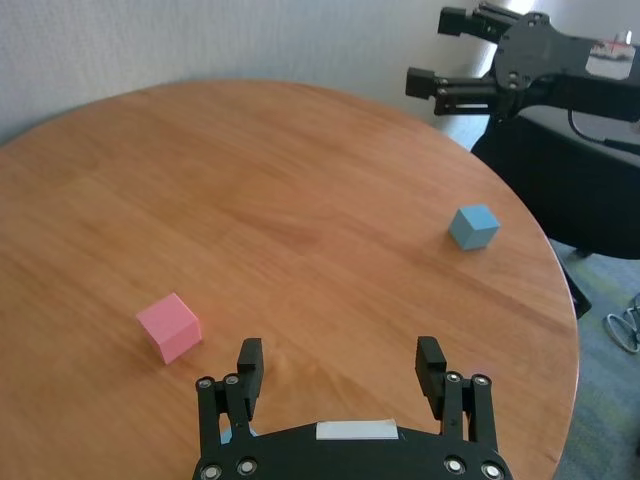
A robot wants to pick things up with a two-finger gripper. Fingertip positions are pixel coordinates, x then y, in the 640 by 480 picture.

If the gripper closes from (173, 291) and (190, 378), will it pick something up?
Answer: Yes

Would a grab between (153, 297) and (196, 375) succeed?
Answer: Yes

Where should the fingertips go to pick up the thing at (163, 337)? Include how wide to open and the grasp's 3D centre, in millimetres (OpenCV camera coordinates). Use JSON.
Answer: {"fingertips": [[137, 357], [202, 314]], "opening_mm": 53, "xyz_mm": [-105, 66, 286]}

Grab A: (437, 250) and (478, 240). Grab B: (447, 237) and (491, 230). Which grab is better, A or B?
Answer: B

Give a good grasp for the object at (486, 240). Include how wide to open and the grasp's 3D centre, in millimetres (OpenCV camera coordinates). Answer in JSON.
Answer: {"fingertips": [[451, 218], [489, 250]], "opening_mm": 51, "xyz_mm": [154, -10, 392]}

